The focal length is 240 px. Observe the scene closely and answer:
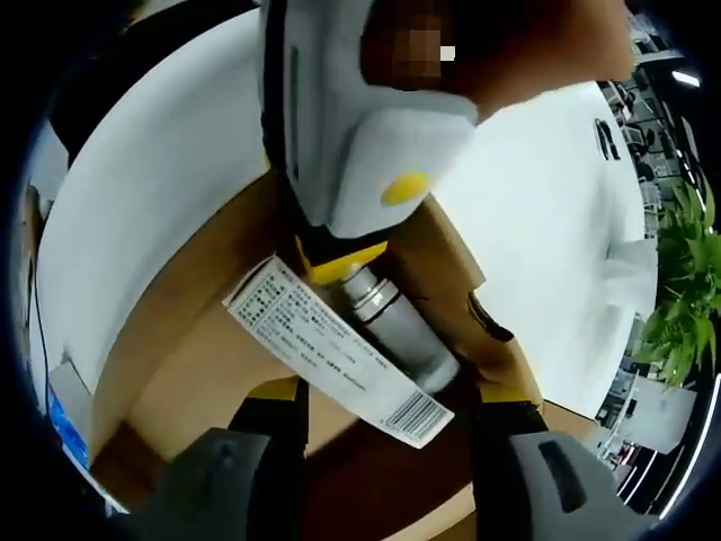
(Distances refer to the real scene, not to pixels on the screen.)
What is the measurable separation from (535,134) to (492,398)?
311 mm

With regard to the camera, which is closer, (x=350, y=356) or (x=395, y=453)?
(x=350, y=356)

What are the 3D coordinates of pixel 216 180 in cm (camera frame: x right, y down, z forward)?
(-10.5, -6.2, 12.0)

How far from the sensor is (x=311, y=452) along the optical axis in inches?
5.79

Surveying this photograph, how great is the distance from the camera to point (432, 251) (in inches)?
3.19

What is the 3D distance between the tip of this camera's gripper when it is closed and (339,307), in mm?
51

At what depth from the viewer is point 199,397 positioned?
4.66 inches

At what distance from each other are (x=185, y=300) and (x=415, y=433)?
0.155m

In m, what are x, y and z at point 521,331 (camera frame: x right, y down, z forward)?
(0.151, 0.059, 0.211)

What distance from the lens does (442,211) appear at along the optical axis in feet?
0.220

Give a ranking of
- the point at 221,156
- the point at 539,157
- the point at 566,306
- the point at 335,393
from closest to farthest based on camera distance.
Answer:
the point at 335,393, the point at 221,156, the point at 539,157, the point at 566,306

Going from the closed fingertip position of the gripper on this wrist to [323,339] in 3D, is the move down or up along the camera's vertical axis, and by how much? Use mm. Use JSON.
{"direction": "up", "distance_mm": 32}

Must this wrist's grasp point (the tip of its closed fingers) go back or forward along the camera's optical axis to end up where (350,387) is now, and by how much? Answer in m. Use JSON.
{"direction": "back", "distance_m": 0.041}

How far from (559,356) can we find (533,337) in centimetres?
9.7

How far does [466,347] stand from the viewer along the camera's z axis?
4.66 inches

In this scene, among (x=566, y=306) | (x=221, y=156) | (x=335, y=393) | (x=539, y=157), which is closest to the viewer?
(x=335, y=393)

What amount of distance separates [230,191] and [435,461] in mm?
208

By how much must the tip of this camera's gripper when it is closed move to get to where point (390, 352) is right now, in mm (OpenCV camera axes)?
(-3, -10, 8)

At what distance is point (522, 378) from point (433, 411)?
47 millimetres

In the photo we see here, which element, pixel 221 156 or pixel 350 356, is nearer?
pixel 350 356

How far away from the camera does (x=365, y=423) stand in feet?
0.524

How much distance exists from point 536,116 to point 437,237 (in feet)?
1.075

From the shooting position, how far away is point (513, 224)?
0.198 m

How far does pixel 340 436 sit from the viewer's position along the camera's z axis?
0.504 ft

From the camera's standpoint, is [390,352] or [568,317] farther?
[568,317]

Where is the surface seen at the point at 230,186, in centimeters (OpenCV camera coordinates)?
(-9.4, -5.7, 12.4)

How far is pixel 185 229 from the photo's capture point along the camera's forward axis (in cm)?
11.5
